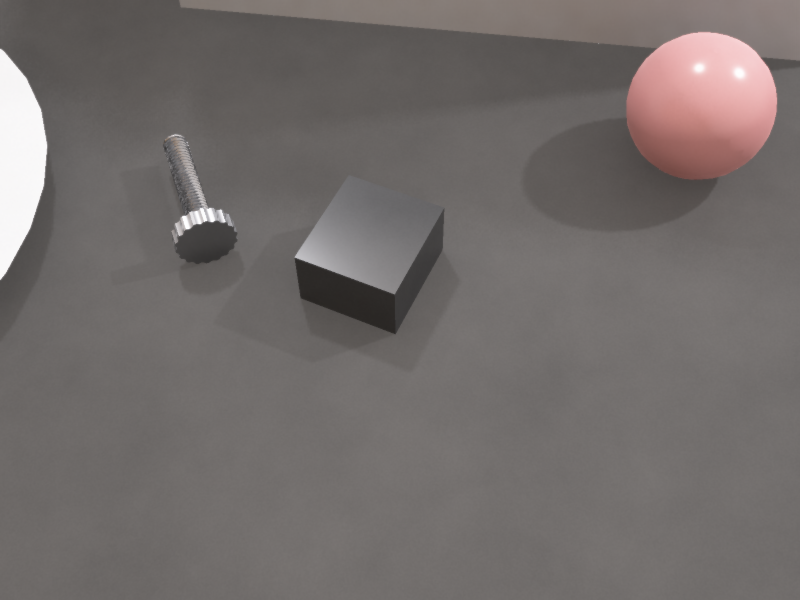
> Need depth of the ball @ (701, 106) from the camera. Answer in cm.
Looking through the camera, the ball @ (701, 106) is about 37.6 centimeters away.
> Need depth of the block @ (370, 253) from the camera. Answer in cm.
Looking through the camera, the block @ (370, 253) is about 36.5 centimeters away.
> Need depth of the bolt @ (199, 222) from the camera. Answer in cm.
Looking through the camera, the bolt @ (199, 222) is about 37.7 centimeters away.
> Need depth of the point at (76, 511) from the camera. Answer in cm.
Looking through the camera, the point at (76, 511) is about 33.6 centimeters away.
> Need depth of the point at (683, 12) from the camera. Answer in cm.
Looking through the camera, the point at (683, 12) is about 44.8 centimeters away.
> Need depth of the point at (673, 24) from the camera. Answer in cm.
Looking through the camera, the point at (673, 24) is about 45.3 centimeters away.
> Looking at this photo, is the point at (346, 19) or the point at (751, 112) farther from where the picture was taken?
Of the point at (346, 19) and the point at (751, 112), the more remote from the camera is the point at (346, 19).
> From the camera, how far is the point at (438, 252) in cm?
From where the picture was taken, the point at (438, 252) is about 39.3 centimeters away.
